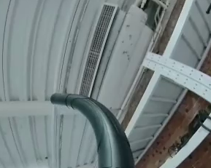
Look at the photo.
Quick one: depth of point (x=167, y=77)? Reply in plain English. From where the picture was taken, point (x=167, y=77) is about 65.1 cm away.
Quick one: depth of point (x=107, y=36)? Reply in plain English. From where the picture was taken, point (x=107, y=36) is about 128.0 cm away.
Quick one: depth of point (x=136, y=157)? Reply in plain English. From where the picture was taken, point (x=136, y=157) is about 133.7 cm away.
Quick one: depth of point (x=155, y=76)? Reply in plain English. From where the picture was taken, point (x=155, y=76) is about 71.9 cm away.
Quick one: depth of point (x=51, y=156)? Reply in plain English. From where the picture was taken, point (x=51, y=156) is about 188.6 cm away.
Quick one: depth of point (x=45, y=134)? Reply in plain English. From where the picture was taken, point (x=45, y=134) is about 167.8 cm away.
